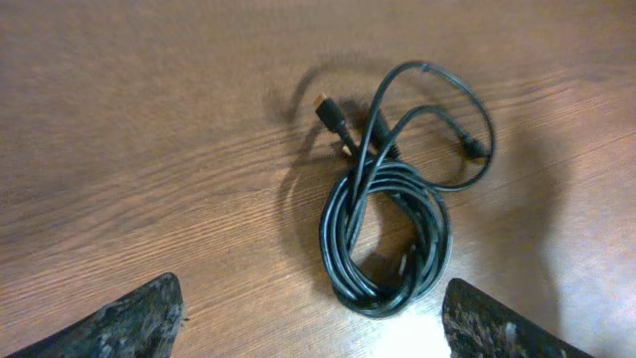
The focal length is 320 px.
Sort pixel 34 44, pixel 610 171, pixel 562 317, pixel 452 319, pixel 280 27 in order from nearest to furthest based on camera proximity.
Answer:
pixel 452 319 < pixel 34 44 < pixel 280 27 < pixel 562 317 < pixel 610 171

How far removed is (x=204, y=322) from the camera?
20.3 centimetres

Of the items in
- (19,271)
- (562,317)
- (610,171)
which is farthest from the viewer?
(610,171)

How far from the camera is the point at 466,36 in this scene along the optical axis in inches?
13.25

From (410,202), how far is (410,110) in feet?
0.265

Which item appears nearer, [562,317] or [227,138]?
[227,138]

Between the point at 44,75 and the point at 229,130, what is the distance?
0.387 ft

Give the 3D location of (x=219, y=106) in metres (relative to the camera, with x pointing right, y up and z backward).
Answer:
(-0.073, 0.053, -0.235)

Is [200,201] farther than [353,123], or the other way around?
[353,123]

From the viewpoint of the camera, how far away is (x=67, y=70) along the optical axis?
0.208 meters

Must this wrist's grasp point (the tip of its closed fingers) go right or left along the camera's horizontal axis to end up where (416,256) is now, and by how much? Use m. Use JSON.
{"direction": "right", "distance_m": 0.073}

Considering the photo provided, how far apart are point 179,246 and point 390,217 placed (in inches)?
6.20

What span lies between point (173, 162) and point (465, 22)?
1.058ft

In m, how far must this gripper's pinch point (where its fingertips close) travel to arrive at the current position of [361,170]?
0.137

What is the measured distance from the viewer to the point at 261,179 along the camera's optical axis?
23.4 cm

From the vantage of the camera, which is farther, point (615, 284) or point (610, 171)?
point (610, 171)

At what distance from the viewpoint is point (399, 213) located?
26.5 centimetres

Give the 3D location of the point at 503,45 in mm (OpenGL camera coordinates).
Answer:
(203, 148, -352)

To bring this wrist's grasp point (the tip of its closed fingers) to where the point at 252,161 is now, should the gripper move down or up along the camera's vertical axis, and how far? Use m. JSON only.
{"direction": "up", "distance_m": 0.047}

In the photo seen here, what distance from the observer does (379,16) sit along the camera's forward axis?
0.995 ft

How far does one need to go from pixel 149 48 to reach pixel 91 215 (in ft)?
0.397

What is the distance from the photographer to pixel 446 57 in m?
0.320

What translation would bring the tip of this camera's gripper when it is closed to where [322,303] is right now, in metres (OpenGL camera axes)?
(0.003, -0.055, -0.134)

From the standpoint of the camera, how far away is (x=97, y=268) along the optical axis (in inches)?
7.53

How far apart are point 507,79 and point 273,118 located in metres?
0.261

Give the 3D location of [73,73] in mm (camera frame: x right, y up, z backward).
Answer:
(-161, 70, -209)

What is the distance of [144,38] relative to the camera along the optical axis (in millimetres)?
228
